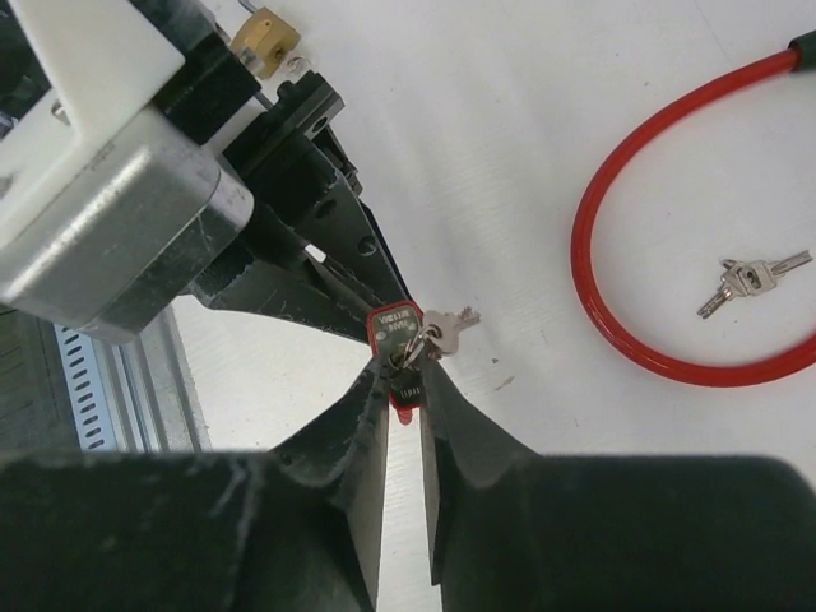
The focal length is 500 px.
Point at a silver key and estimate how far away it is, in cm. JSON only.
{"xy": [443, 328], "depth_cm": 15.8}
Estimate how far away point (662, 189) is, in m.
0.32
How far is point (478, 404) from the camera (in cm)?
33.6
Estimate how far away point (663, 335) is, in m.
0.31
